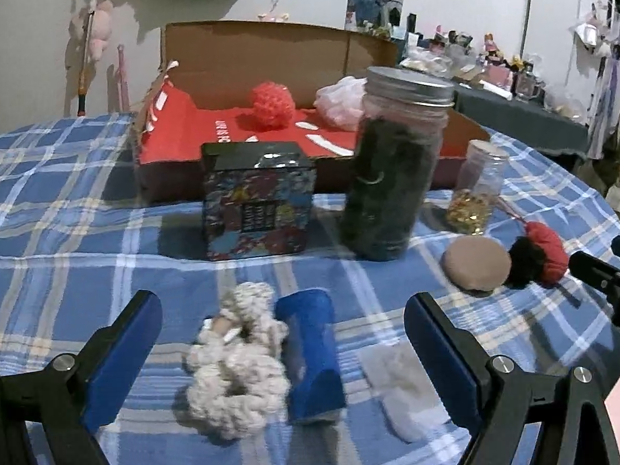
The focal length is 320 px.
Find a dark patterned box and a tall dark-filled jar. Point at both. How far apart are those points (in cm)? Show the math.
Dark patterned box: at (256, 185), depth ~ 18.5 cm
Tall dark-filled jar: at (404, 121), depth ~ 17.1 cm
Offset in the image plane ~ 9.2 cm
Depth offset = 18.5 - 17.1 = 1.4 cm
Distance = sqrt(offset in the image plane**2 + depth offset**2) = sqrt(9.2**2 + 1.4**2) = 9.3 cm
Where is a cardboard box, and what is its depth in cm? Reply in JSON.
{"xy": [195, 95], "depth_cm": 45.1}
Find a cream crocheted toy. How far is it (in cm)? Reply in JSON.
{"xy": [241, 383], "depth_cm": 11.5}
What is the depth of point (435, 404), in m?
0.126
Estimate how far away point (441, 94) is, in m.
0.159
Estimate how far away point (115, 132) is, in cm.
37.8
